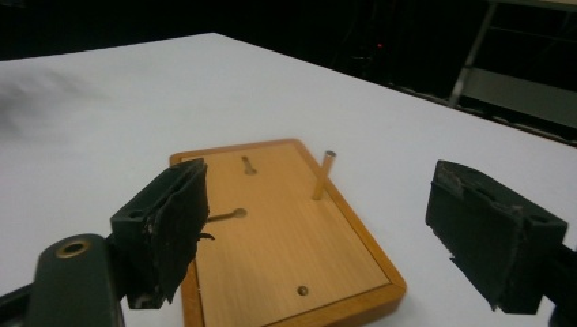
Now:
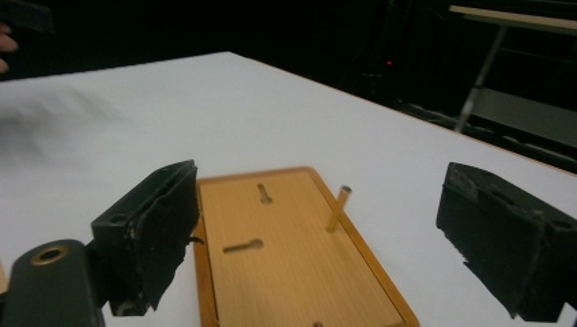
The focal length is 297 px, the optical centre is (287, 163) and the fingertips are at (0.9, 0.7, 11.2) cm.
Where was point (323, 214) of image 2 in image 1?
[309, 183]
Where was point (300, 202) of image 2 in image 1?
[285, 172]
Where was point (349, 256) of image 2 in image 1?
[334, 222]
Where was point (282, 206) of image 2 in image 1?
[266, 176]
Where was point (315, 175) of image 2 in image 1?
[301, 146]
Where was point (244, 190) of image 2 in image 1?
[227, 162]
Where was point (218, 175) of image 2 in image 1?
[201, 148]
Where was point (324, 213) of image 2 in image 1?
[310, 182]
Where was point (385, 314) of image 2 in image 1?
[372, 276]
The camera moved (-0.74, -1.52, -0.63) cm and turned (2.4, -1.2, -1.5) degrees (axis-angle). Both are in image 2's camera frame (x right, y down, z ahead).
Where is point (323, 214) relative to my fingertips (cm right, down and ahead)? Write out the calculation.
Same point in image 1: (309, 183)
Lens distortion: small
With the camera's turn undone = (309, 183) rotated by (-2.4, 1.2, 1.5) degrees = (315, 196)
Parallax in y = 196 - 214 = -18 px
Pixels from centre = 196 - 163 = 33 px
Depth = (focal length × move down - pixels from centre × move ahead) / parallax = (297 × (-1.52) - 33 × (-0.63)) / (-18) = (-451.44 - (-20.79)) / (-18) = -430.65 / (-18) = 23.9 cm
Right of the camera = (x - centre x) × depth / focal length = (323 - 287) × 23.9 / 297 = 2.9 cm
Down from the camera = (y - centre y) × depth / focal length = (214 - 163) × 23.9 / 297 = 4.1 cm
From the fingertips = (right, down, depth) - fingertips = (2.9, 4.1, 23.9) - (0.9, 0.7, 11.2) = (2.0, 3.4, 12.7) cm
Would the fingertips close on that exact spot? no
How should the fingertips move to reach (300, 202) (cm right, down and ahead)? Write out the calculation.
Same point in image 1: (285, 172)
Lens distortion: small
With the camera's turn undone = (285, 172) rotated by (-2.4, 1.2, 1.5) degrees = (291, 185)
Parallax in y = 185 - 202 = -17 px
Pixels from centre = 185 - 163 = 22 px
Depth = (focal length × move down - pixels from centre × move ahead) / parallax = (297 × (-1.52) - 22 × (-0.63)) / (-17) = (-451.44 - (-13.86)) / (-17) = -437.58 / (-17) = 25.7 cm
Right of the camera = (x - centre x) × depth / focal length = (300 - 287) × 25.7 / 297 = 1.1 cm
Down from the camera = (y - centre y) × depth / focal length = (202 - 163) × 25.7 / 297 = 3.4 cm
From the fingertips = (right, down, depth) - fingertips = (1.1, 3.4, 25.7) - (0.9, 0.7, 11.2) = (0.2, 2.7, 14.5) cm
Would the fingertips close on that exact spot? no
